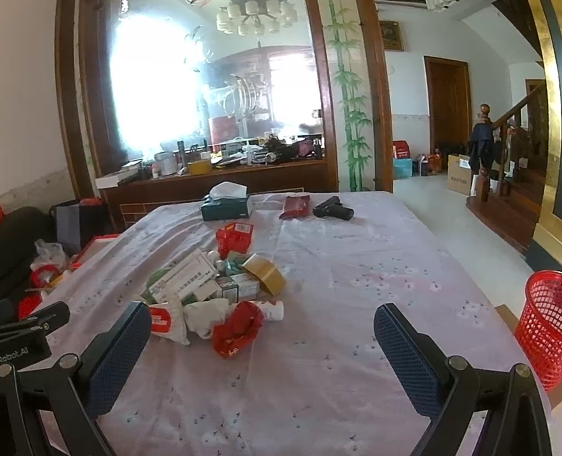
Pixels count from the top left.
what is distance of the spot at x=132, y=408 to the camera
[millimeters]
~230 millimeters
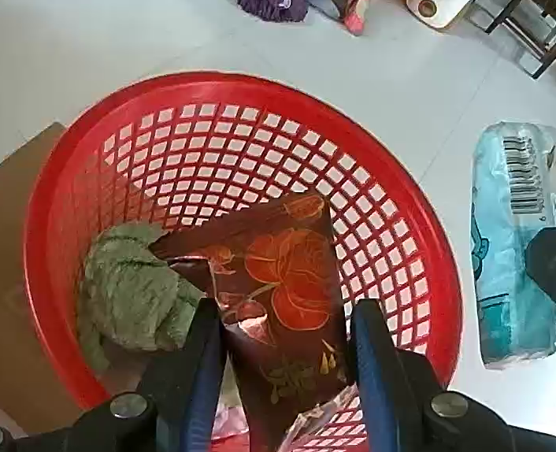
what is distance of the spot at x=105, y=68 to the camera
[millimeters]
~1276 millimeters
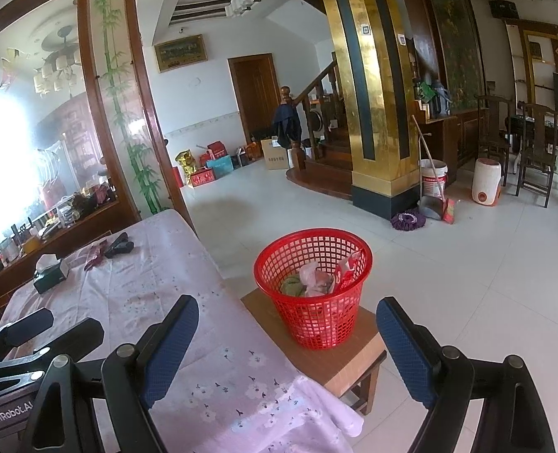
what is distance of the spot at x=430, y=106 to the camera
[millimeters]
~1762 millimeters
